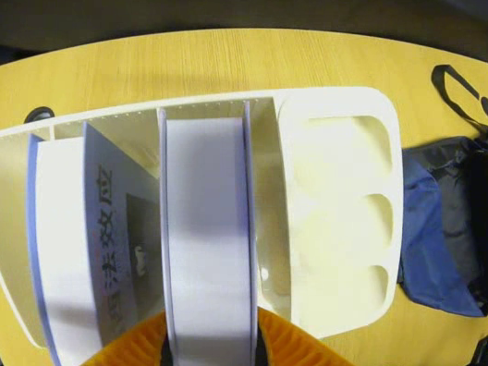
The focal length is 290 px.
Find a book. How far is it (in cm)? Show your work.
Position in the image: (209, 260)
Opposite edges: (162, 270), (256, 265)
Size in pixels = sqrt((256 - 162)^2 + (270 - 265)^2) = 94 px
Actual size: about 3.7 cm
Distance from the camera = focal length * actual size / size in pixels = 290 * 3.7 / 94 = 11.4 cm
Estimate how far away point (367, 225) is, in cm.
20.2
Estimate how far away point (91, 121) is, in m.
0.184
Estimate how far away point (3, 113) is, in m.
0.350
